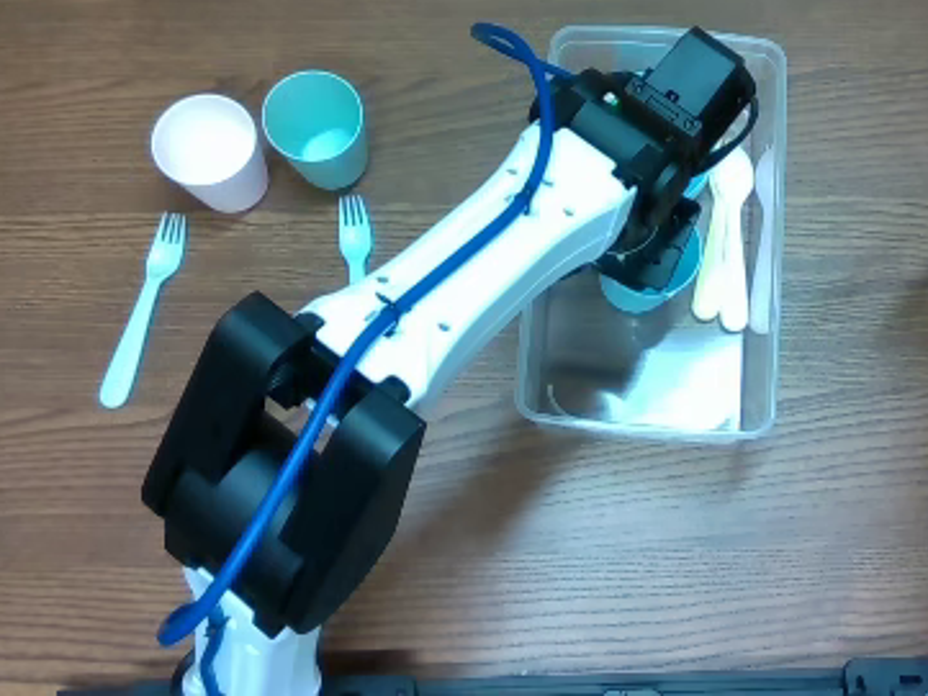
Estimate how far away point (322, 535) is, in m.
0.458
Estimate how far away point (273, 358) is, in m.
0.454
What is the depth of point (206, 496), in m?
0.482
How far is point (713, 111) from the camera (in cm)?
67.8
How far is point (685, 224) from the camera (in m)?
0.770
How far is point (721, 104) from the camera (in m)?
0.680
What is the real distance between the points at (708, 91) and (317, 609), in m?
0.343
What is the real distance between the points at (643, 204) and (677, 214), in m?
0.170
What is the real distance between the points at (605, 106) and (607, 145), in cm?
2.7
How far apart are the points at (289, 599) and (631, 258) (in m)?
0.353
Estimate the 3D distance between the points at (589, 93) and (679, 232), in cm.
19.5
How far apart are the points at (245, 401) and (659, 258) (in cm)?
35.9
